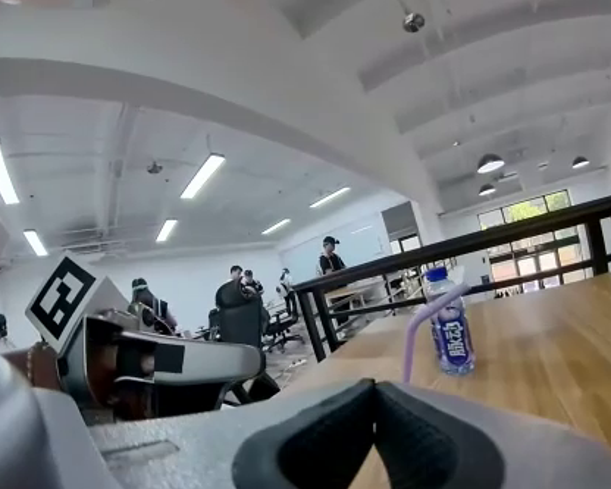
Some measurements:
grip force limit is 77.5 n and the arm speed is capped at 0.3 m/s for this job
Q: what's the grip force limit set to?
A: 77.5 n
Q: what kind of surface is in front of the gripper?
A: a light wooden tabletop
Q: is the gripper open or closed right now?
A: the gripper looks closed, with its two dark fingertips touching.
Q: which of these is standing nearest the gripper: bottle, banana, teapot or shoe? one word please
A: bottle
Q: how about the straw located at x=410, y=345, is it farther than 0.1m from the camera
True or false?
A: true
